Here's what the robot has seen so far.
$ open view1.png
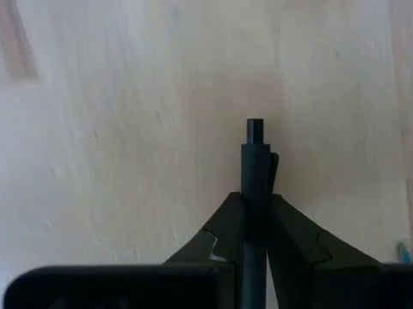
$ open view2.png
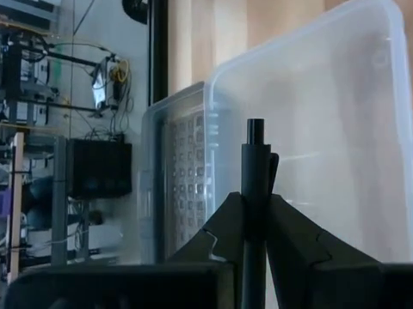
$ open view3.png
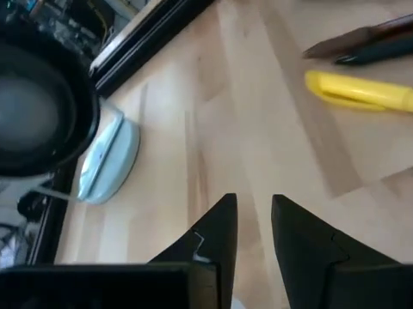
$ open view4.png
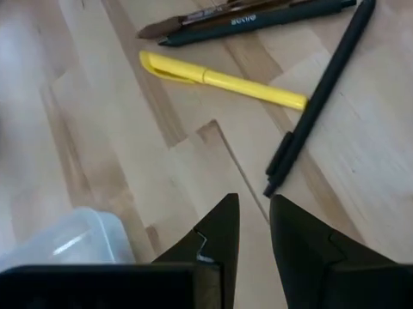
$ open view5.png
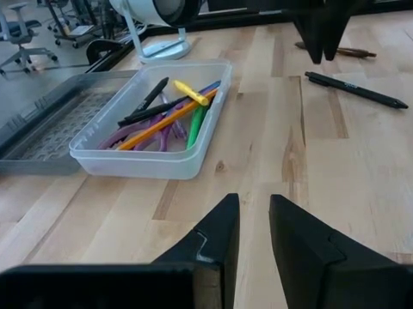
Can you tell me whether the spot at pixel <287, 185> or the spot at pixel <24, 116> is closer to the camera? the spot at pixel <287, 185>
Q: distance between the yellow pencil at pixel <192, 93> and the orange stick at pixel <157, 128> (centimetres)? 7 cm
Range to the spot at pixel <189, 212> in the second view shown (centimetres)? 29 cm
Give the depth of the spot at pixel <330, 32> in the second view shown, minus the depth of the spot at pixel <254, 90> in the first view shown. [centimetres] 6 cm
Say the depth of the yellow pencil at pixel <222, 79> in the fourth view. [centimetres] 19 cm
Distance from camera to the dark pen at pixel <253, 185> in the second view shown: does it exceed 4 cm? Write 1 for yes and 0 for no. 1
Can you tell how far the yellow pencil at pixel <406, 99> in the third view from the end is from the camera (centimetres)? 12 cm
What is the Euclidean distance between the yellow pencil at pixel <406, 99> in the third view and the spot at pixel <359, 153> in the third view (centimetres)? 3 cm
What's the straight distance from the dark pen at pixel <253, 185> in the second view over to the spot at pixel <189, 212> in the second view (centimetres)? 20 cm
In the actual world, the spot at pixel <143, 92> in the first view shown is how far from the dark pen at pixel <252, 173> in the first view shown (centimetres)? 5 cm
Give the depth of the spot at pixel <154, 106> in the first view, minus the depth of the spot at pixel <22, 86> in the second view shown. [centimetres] -258 cm
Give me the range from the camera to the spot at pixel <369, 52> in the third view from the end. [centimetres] 15 cm
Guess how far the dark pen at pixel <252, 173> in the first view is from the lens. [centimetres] 9 cm
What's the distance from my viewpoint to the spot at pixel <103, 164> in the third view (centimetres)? 32 cm
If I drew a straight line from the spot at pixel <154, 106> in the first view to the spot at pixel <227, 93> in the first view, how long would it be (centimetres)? 3 cm
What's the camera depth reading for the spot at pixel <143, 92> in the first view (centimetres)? 11 cm
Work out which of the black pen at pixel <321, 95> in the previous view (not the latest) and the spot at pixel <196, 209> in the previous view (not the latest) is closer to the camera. the black pen at pixel <321, 95> in the previous view (not the latest)
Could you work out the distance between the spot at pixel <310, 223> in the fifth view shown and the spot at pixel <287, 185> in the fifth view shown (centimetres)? 17 cm
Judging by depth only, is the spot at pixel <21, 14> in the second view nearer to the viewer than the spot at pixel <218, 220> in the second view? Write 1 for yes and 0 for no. 0
